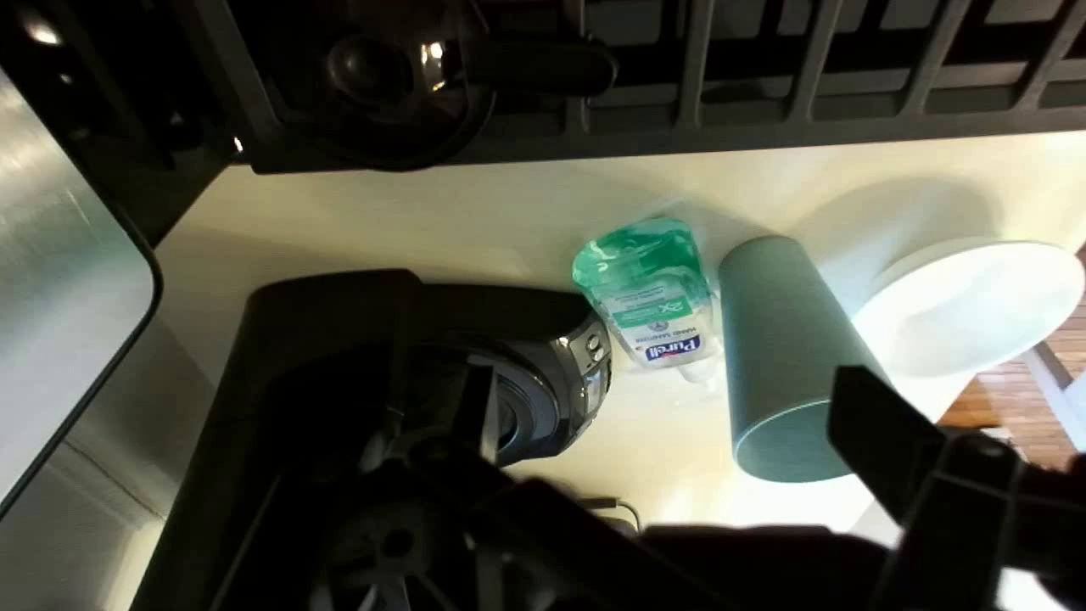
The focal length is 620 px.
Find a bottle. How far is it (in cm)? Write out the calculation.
Location: (639, 278)
Opposite edges: (607, 322), (707, 288)
Size in the image = sqrt((707 - 607)^2 + (322 - 288)^2) = 106 px
Real size: about 6.3 cm
Depth = focal length * real size / size in the image = 620 * 6.3 / 106 = 36.8 cm
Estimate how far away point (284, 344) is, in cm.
37.8
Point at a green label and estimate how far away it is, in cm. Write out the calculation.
Location: (673, 308)
Opposite edges: (616, 322), (688, 305)
Size in the image = sqrt((688 - 616)^2 + (322 - 305)^2) = 74 px
Real size: about 4.4 cm
Depth = focal length * real size / size in the image = 620 * 4.4 / 74 = 36.9 cm
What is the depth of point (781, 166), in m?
0.341
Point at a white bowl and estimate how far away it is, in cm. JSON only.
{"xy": [974, 298], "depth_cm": 41.1}
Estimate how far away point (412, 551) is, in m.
0.116
